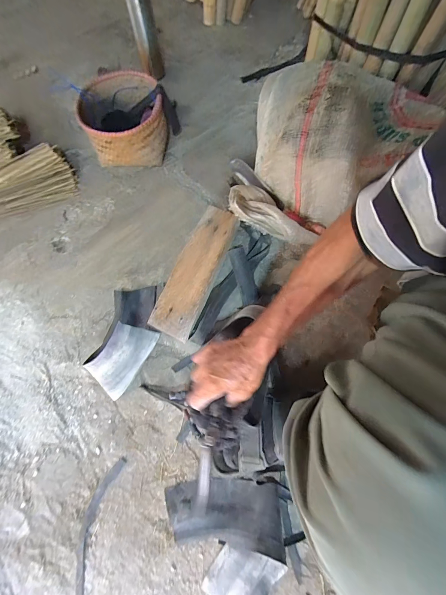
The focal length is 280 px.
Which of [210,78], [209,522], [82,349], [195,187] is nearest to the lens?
[209,522]

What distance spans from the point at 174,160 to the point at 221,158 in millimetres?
131

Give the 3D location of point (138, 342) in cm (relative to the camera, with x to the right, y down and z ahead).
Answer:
(-16.6, 8.7, 55.1)

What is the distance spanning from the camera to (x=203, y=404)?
0.43 metres

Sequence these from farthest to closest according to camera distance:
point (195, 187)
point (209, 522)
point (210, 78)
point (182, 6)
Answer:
point (182, 6), point (210, 78), point (195, 187), point (209, 522)

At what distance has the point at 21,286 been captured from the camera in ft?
2.17

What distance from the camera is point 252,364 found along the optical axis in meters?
0.40

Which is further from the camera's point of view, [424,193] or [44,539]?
[44,539]

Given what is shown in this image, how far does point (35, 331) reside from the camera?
636 millimetres

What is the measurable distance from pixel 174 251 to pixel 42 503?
0.57m

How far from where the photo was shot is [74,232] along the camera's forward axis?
712mm

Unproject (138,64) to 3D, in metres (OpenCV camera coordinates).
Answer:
(-0.275, -0.754, 0.915)

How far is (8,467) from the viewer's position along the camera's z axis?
0.56m

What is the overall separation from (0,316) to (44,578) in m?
0.51

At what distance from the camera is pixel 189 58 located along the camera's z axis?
95.3 cm

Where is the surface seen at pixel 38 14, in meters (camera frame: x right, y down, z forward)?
(-0.792, -1.214, 1.215)

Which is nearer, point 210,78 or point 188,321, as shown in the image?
point 188,321

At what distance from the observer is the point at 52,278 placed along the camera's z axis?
659 millimetres

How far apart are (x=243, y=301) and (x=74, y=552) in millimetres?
555

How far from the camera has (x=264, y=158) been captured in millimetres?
662

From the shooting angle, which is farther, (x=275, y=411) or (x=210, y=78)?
(x=210, y=78)

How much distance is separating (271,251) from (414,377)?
560 mm

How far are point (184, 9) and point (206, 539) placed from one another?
155.1 cm
